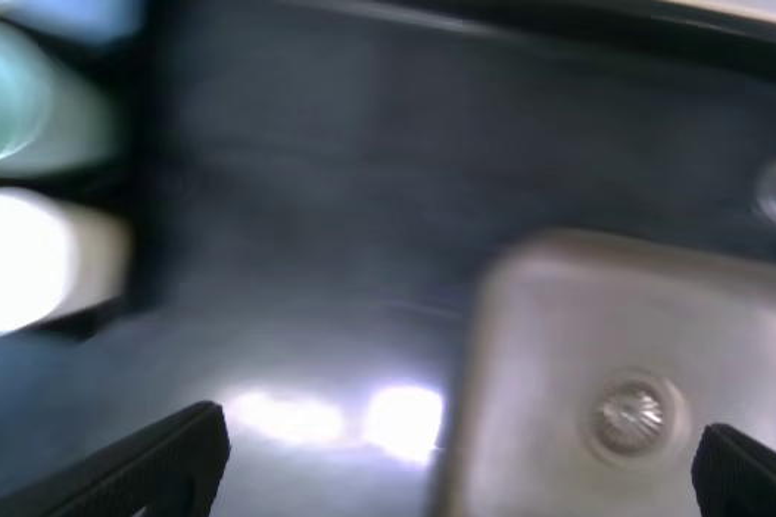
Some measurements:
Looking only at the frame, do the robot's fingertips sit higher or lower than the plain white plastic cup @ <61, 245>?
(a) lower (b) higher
(a) lower
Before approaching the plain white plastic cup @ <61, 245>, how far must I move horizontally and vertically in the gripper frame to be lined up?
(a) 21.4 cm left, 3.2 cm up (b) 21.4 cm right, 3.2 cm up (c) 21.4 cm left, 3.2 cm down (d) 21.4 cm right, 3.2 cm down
(c) 21.4 cm left, 3.2 cm down
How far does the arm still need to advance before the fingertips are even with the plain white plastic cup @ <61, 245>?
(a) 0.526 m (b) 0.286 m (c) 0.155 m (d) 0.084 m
(c) 0.155 m
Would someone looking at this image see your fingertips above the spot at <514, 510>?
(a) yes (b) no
(a) yes
